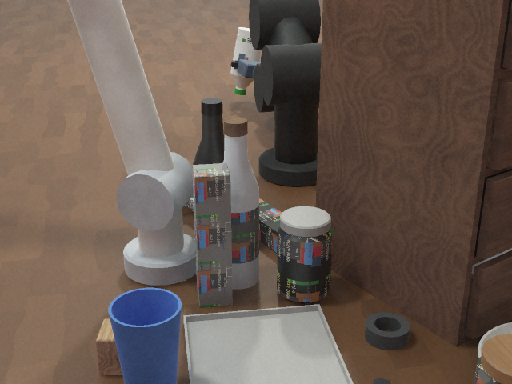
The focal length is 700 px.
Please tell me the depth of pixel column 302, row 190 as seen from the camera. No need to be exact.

127 cm, roughly.

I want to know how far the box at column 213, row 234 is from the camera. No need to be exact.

Depth: 87 cm.

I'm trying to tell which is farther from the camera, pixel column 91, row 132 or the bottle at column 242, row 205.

Pixel column 91, row 132, I'd say.

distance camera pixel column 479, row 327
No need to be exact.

The depth is 82 cm.

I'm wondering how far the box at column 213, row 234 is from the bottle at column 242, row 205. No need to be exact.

Close to 6 cm.

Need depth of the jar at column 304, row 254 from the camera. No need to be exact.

88 cm from the camera.

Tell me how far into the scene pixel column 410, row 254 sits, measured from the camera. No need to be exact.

86 cm, roughly.

